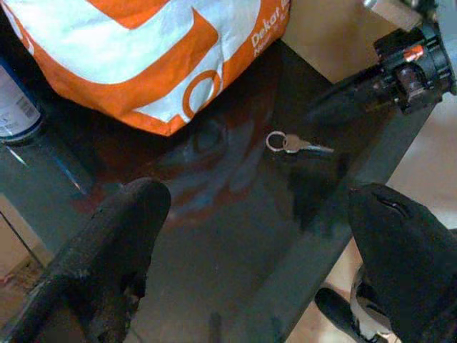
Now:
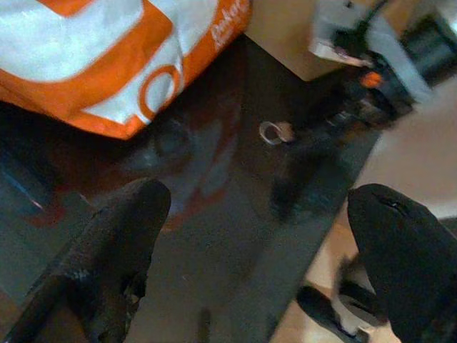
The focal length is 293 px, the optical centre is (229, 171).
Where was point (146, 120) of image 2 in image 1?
[187, 119]
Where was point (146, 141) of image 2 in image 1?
[186, 139]
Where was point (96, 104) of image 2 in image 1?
[147, 105]
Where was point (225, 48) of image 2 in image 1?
[262, 54]
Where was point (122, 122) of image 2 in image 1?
[166, 121]
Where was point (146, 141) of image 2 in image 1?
[185, 139]
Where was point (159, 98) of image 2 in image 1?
[200, 100]
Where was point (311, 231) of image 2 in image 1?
[332, 231]
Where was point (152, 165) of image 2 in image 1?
[189, 160]
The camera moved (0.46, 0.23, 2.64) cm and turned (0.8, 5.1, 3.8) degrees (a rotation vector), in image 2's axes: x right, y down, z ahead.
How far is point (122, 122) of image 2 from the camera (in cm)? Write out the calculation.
Match in image 1: (166, 121)
Lens distortion: small
Corrected for the turn = (166, 121) rotated by (-0.8, -5.1, -3.8) degrees = (135, 129)
Shift in x = 135 - 122 = 13 px
Pixels from centre = 135 - 229 = -94 px
Depth = (focal length · move right - pixels from centre · move ahead) / shift = (293 · 0.46 - (-94) · 2.64) / 13 = (134.78 - (-248.16)) / 13 = 382.94 / 13 = 29.5 cm
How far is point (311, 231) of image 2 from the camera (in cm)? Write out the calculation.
Match in image 1: (332, 231)
Lens distortion: small
Corrected for the turn = (332, 231) rotated by (-0.8, -5.1, -3.8) degrees = (308, 228)
Shift in x = 308 - 311 = -3 px, too small to triangulate
Estimated depth ≈ 25.4 cm
